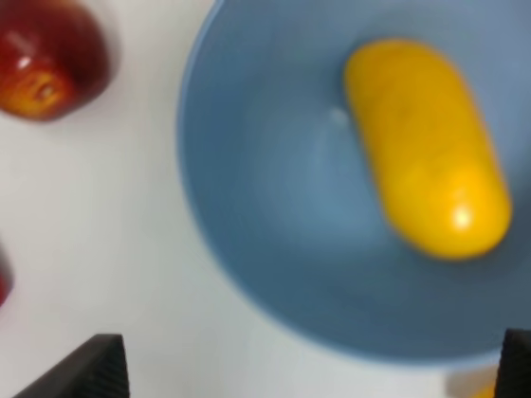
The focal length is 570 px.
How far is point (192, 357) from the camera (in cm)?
34.3
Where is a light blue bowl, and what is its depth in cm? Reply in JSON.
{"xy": [265, 236], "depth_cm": 27.2}
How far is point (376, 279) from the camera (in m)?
0.276
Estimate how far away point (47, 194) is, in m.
0.390
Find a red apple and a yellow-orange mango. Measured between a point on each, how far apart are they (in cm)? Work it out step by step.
Red apple: at (43, 57), depth ≈ 31.9 cm
Yellow-orange mango: at (426, 148), depth ≈ 24.2 cm
Difference across the image ≈ 20.5 cm
Depth difference = 31.9 - 24.2 = 7.7 cm
Straight-line distance = √(difference across the image² + depth difference²) = √(20.5² + 7.7²) = 21.9 cm
